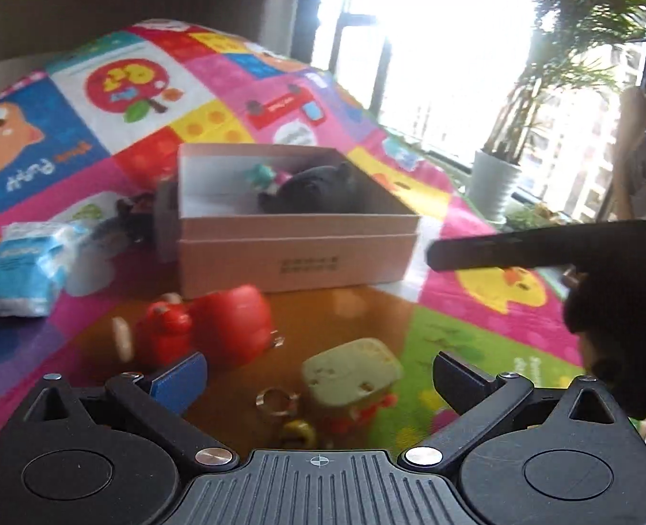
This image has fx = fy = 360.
Query: Nearer to camera: the spot at pixel (446, 8), or the spot at pixel (242, 344)?
Result: The spot at pixel (242, 344) is closer to the camera.
Query: Relative to the camera, is the spot at pixel (496, 211) nearer than the spot at pixel (280, 361)?
Result: nope
Query: Which sits closer to the camera, the spot at pixel (392, 125) or the spot at pixel (565, 127), in this frame?
Result: The spot at pixel (565, 127), it seems.
Query: How far from the camera would you say the spot at pixel (374, 60) is?
Result: About 2.70 m from the camera.
Query: Can you measure the spot at pixel (446, 8) to the spot at pixel (496, 211)?
Result: Around 1.63 m.
